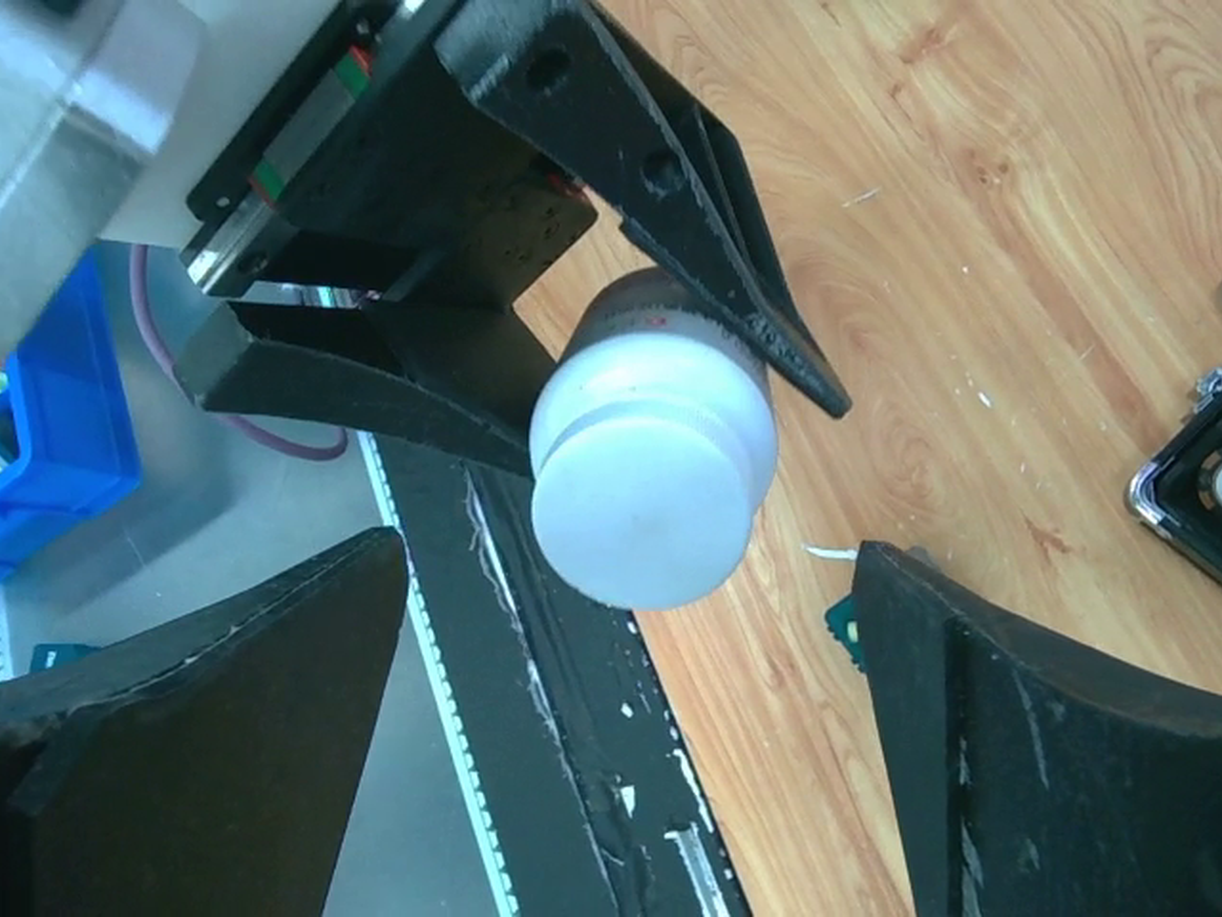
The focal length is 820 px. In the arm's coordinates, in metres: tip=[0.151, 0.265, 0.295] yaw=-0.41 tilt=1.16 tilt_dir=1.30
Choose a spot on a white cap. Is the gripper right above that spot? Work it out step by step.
White cap: pixel (646, 495)
Where the gripper would land: (625, 553)
Offset right in the picture ≈ 0.007 m
Offset up in the picture ≈ 0.009 m
Picture right, in the arm's axes = (cos(yaw), sin(yaw)) = (cos(-0.41), sin(-0.41)) = (0.917, -0.399)
Picture up, in the arm's axes = (-sin(yaw), cos(yaw)) = (0.399, 0.917)
Move = offset right × picture right + offset up × picture up = 0.007 × (0.917, -0.399) + 0.009 × (0.399, 0.917) = (0.010, 0.005) m
New position = tip + move = (0.151, 0.265) + (0.010, 0.005) = (0.161, 0.270) m
Length of the move = √(0.010² + 0.005²) = 0.011 m
Lined up (within 0.02 m)? 0.011 < 0.02, so yes
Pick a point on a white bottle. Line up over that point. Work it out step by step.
White bottle: pixel (652, 421)
Where the gripper would land: (625, 553)
Offset right in the picture ≈ 0.010 m
Offset up in the picture ≈ 0.020 m
Picture right, in the arm's axes = (cos(yaw), sin(yaw)) = (cos(-0.41), sin(-0.41)) = (0.917, -0.399)
Picture up, in the arm's axes = (-sin(yaw), cos(yaw)) = (0.399, 0.917)
Move = offset right × picture right + offset up × picture up = 0.010 × (0.917, -0.399) + 0.020 × (0.399, 0.917) = (0.017, 0.014) m
New position = tip + move = (0.151, 0.265) + (0.017, 0.014) = (0.168, 0.279) m
Length of the move = √(0.017² + 0.014²) = 0.022 m
Lined up to begin with (within 0.02 m)? 0.022 ≥ 0.02, so no
